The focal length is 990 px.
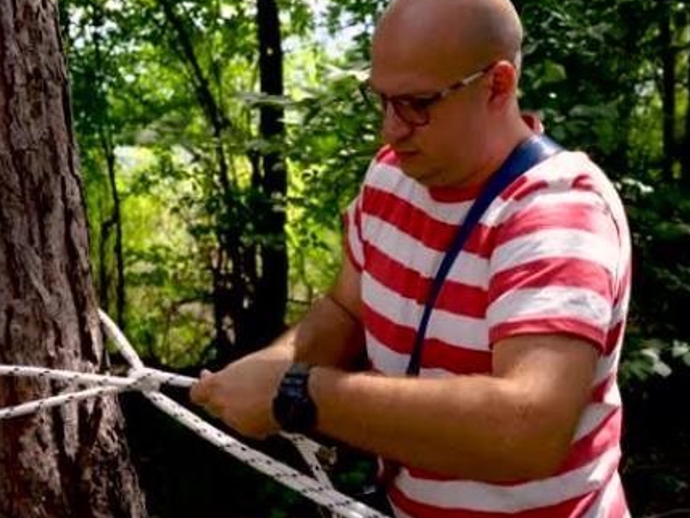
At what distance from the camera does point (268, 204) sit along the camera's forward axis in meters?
5.71

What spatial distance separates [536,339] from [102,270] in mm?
5935

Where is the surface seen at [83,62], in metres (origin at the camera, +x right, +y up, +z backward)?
(-1.50, 1.13, -5.58)

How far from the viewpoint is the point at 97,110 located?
204 inches

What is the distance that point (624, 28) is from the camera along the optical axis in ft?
13.6

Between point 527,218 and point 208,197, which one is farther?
point 208,197

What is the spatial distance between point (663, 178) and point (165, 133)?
2546 millimetres

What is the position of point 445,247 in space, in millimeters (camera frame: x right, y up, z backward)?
(161, 18, -1601)

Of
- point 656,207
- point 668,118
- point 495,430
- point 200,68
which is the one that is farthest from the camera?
point 200,68

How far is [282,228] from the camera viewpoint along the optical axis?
5907mm

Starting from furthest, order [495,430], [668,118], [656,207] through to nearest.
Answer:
[668,118] → [656,207] → [495,430]

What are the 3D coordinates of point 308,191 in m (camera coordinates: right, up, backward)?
(-0.17, 0.31, -4.50)

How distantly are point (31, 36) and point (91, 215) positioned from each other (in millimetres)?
5408

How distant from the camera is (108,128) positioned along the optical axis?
18.0ft

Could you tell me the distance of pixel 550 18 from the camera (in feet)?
11.3

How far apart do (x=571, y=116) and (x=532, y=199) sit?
6.47 feet

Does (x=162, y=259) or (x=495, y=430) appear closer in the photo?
(x=495, y=430)

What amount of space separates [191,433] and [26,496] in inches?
148

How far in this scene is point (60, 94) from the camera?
169 centimetres

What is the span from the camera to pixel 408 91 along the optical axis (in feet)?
5.15

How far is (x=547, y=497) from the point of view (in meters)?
1.56

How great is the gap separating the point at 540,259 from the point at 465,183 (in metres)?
0.27

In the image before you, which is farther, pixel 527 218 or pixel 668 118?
pixel 668 118
